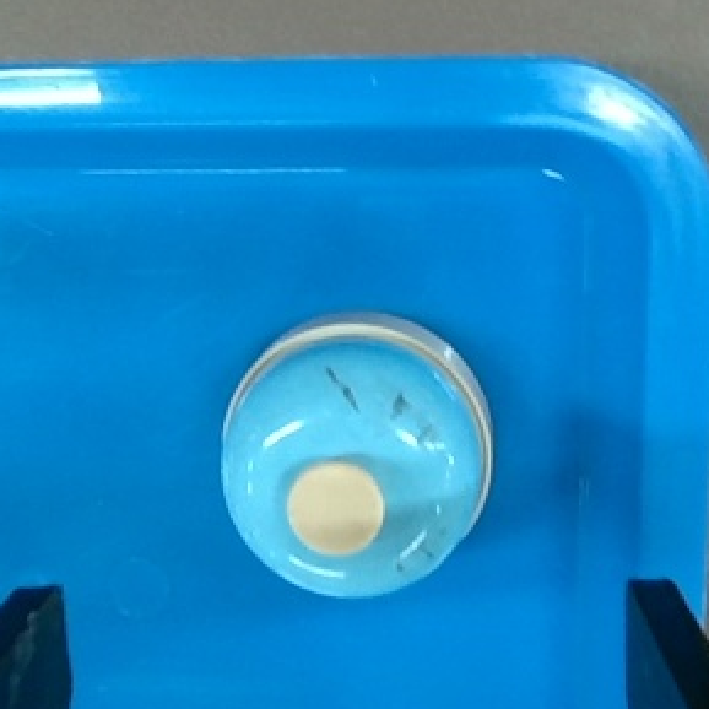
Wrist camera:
(1) Tell me how wide the blue bell is.
(A) 59 mm (B) 28 mm (C) 41 mm (D) 19 mm
Solution: A
